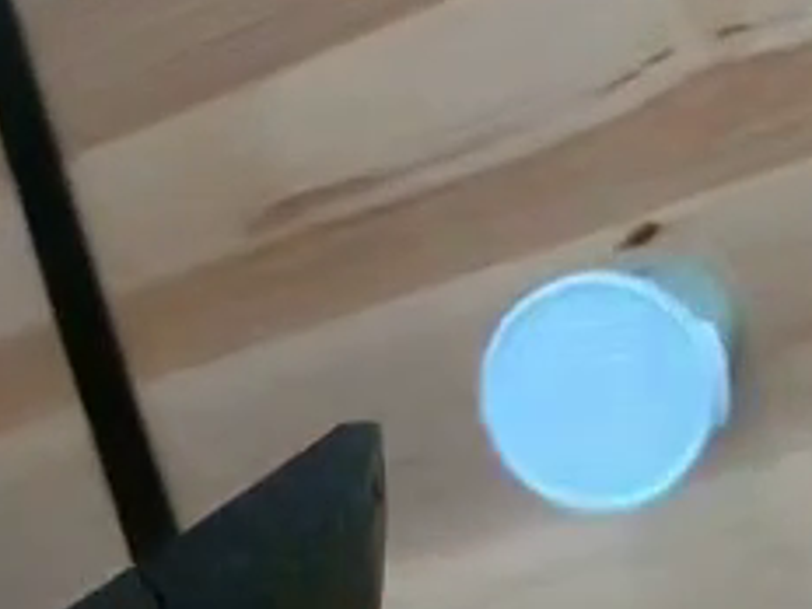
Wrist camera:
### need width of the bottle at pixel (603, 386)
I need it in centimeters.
2.9 centimeters

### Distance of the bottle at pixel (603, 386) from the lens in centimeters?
13.1 centimeters

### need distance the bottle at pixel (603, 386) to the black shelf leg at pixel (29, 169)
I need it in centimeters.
14.3 centimeters

